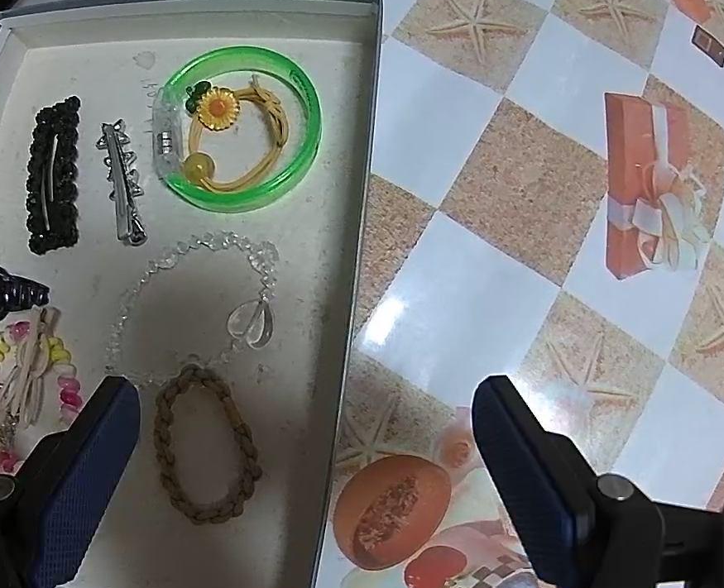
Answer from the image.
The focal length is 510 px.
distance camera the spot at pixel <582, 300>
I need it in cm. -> 20.6
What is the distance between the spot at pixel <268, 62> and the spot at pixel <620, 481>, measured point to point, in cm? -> 21.1
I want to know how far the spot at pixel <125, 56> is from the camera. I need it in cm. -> 22.1
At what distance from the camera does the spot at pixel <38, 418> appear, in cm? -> 19.3
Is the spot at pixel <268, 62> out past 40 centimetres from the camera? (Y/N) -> N
